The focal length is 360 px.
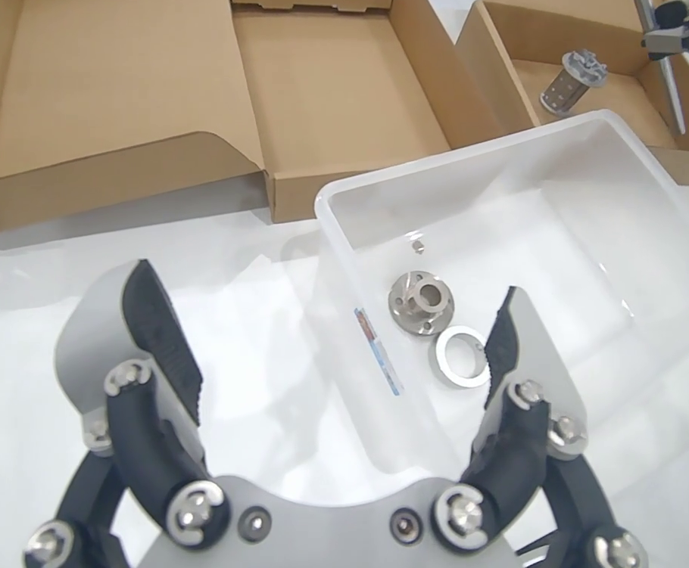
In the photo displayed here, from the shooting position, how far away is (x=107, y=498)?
78mm

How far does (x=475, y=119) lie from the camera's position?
1.149ft

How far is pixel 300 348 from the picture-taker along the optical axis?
0.928 feet

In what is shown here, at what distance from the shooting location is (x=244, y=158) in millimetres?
235

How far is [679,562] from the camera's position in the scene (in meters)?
0.287

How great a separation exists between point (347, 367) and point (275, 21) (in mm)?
409

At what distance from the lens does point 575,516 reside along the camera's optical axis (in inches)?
2.99

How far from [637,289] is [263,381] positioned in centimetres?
36.2

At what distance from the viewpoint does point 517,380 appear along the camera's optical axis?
9.1cm

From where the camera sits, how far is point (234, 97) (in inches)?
10.83

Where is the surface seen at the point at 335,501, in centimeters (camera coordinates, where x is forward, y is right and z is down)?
(25.1, -0.7, 15.1)

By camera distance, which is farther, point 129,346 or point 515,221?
point 515,221

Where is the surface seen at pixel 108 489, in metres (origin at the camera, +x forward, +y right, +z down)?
(0.078, -0.054, 0.048)

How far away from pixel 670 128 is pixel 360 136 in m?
0.458

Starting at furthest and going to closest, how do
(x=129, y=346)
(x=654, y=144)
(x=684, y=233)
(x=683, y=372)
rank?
(x=654, y=144) > (x=683, y=372) > (x=684, y=233) > (x=129, y=346)

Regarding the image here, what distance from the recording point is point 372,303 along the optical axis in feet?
0.728

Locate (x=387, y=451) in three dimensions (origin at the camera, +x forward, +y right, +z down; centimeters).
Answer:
(27.1, 3.2, 12.4)

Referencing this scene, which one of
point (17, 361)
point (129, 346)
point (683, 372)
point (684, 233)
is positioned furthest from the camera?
point (683, 372)

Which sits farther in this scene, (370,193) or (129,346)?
(370,193)

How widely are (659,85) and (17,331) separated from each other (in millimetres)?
804

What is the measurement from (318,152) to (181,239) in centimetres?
15.7

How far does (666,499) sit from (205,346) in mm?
405

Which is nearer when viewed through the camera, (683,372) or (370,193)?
(370,193)
